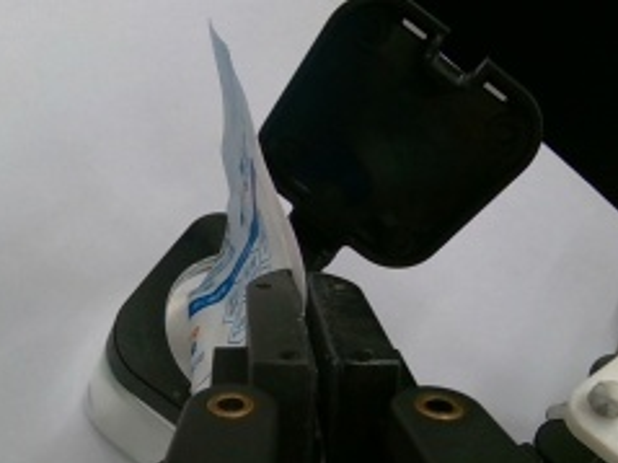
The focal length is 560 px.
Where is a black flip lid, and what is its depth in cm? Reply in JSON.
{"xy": [402, 135], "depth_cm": 17.3}
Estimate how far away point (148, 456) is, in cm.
22.7
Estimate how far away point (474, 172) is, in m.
0.170
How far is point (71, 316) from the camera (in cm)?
24.9
